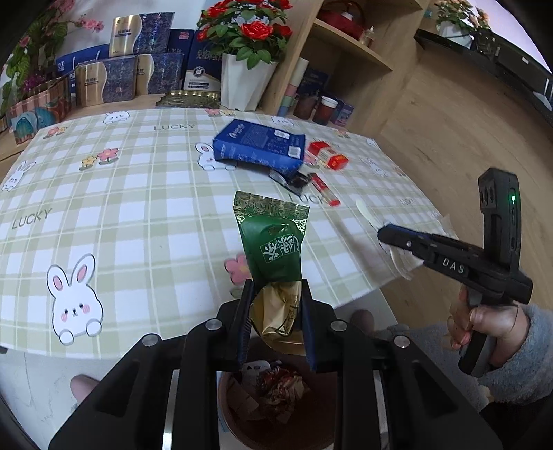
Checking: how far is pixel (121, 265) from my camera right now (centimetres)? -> 17.9cm.
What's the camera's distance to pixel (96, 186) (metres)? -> 0.226m.
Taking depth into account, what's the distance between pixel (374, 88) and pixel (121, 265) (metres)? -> 0.992m.
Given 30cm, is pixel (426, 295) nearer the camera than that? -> No.
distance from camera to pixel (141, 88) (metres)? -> 0.526m.
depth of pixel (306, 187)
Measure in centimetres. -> 35.3cm.
